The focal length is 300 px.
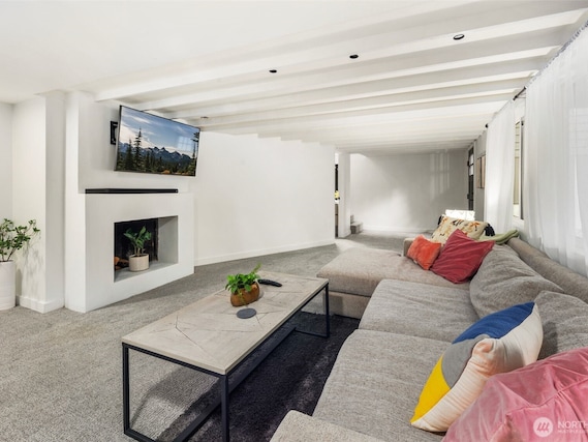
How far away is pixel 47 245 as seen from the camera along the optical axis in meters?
3.03

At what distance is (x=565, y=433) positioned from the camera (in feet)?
1.85

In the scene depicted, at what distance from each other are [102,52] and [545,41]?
3.12 meters

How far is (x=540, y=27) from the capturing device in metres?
1.88

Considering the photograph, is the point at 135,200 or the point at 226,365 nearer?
the point at 226,365

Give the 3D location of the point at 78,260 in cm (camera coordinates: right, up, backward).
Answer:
(-216, -39, -306)

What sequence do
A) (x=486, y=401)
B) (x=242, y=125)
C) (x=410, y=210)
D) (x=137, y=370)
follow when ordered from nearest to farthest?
(x=486, y=401) → (x=137, y=370) → (x=242, y=125) → (x=410, y=210)

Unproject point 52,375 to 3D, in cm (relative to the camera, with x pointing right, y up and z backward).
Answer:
(-156, -99, -197)

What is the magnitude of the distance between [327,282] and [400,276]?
2.20 feet

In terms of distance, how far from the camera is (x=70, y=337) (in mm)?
2473

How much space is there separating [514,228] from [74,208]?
4594mm

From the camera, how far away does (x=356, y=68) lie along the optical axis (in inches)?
100

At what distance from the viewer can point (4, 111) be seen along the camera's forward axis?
124 inches

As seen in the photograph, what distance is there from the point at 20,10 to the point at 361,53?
2.02 metres

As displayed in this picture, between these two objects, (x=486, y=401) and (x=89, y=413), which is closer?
(x=486, y=401)

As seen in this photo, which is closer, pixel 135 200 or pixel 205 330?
pixel 205 330

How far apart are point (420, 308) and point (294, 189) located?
4397mm

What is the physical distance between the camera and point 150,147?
3511 millimetres

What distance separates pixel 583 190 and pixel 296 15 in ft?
6.17

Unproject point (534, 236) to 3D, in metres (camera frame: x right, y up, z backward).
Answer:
(1.93, -0.12, -2.39)

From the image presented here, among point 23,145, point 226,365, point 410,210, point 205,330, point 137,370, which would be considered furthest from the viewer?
point 410,210

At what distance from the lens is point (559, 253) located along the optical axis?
1952 mm

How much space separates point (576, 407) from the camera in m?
0.59
